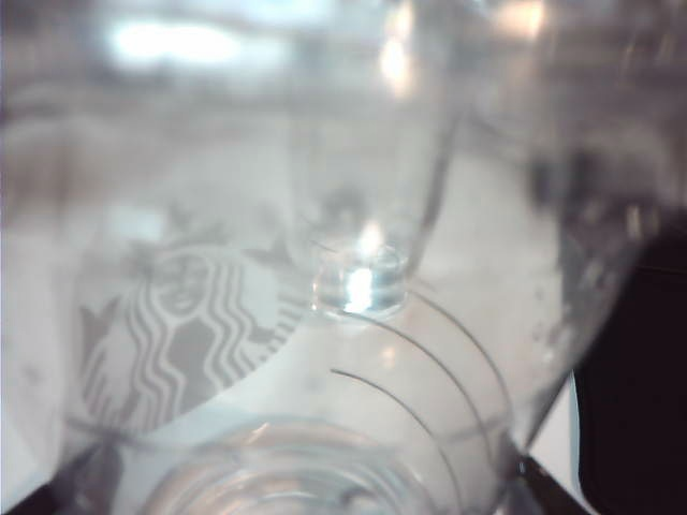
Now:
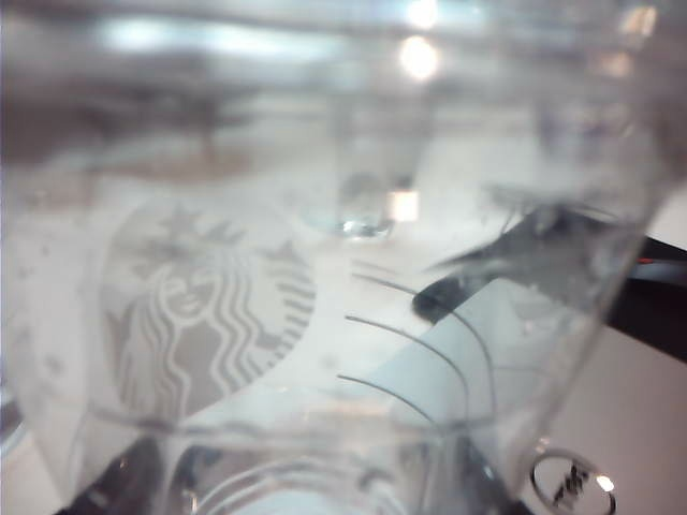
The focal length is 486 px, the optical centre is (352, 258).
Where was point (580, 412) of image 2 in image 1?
out of view
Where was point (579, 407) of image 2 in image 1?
out of view
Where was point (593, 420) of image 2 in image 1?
out of view
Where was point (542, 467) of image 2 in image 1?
out of view
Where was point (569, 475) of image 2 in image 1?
out of view
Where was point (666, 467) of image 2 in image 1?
out of view
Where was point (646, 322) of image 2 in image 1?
out of view
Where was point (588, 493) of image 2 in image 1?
out of view
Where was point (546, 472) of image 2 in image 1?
out of view
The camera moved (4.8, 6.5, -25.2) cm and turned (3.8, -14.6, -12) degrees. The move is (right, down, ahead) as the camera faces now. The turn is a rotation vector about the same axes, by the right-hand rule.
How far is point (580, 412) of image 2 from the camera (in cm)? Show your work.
Same point in image 1: out of view, so can't triangulate
Depth ~ 28.1 cm
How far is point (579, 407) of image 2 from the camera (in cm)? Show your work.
Same point in image 1: out of view, so can't triangulate
Depth ~ 28.6 cm
